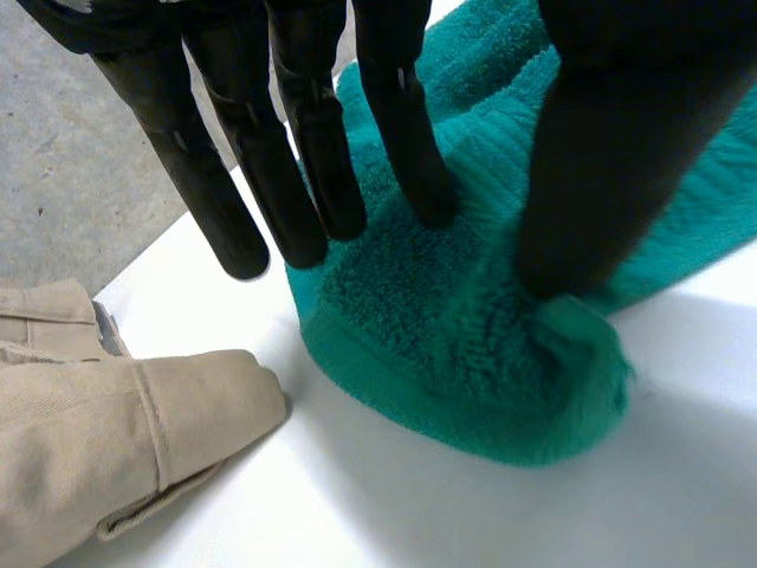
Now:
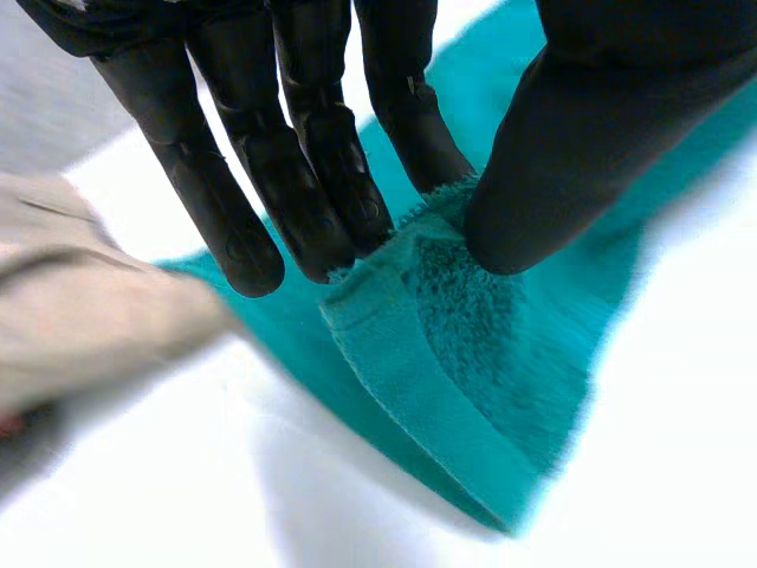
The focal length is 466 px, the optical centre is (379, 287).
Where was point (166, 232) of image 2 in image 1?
[178, 317]
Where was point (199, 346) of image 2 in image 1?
[188, 491]
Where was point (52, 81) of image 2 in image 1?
[75, 193]
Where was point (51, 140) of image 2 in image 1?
[83, 256]
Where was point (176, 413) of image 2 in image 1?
out of view
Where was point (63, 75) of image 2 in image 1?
[85, 184]
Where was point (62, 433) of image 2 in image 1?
out of view
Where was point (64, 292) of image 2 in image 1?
out of view
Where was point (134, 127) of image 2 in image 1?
[168, 223]
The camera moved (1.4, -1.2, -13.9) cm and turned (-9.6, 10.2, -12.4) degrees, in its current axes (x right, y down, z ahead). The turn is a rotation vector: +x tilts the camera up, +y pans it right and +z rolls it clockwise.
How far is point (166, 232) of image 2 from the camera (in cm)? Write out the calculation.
Match in image 1: (178, 317)
Lens distortion: small
With the camera's turn undone = (178, 317) rotated by (9.6, -10.2, 12.4) degrees = (74, 179)
Disparity in x = 74 - 166 = -92 px
Pixels from centre = 74 - 379 = -305 px
Depth = (focal length * move right - pixels from centre * move ahead) / disparity = (466 * 1.4 - (-305) * (-13.9)) / (-92) = (652.4 - 4239.5) / (-92) = -3587.1 / (-92) = 39.0 cm
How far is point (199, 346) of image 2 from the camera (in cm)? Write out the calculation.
Match in image 1: (188, 491)
Lens distortion: small
With the camera's turn undone = (188, 491) rotated by (9.6, -10.2, 12.4) degrees = (62, 363)
Disparity in x = 62 - 199 = -137 px
Pixels from centre = 62 - 379 = -317 px
Depth = (focal length * move right - pixels from centre * move ahead) / disparity = (466 * 1.4 - (-317) * (-13.9)) / (-137) = (652.4 - 4406.3) / (-137) = -3753.9 / (-137) = 27.4 cm
